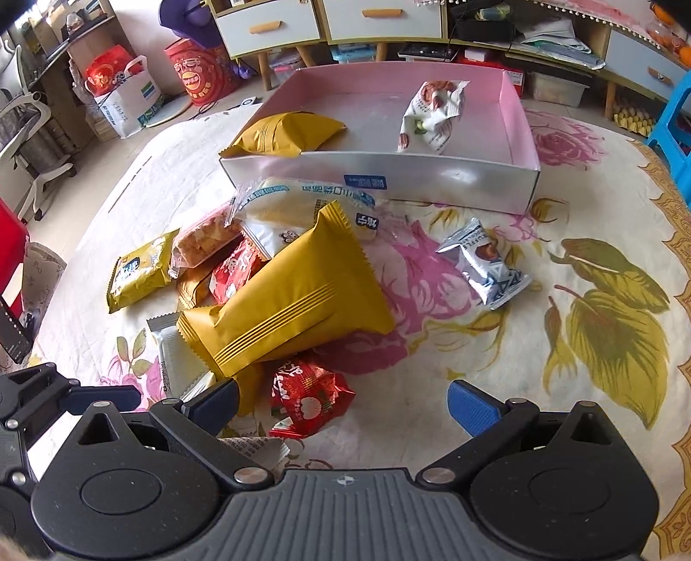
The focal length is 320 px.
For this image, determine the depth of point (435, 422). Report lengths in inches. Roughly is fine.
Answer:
Seen from the camera, point (435, 422) lies at a depth of 6 in.
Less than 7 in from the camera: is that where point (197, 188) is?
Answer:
no
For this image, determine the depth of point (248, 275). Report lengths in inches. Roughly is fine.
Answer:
In this image, the depth of point (248, 275) is roughly 8 in.
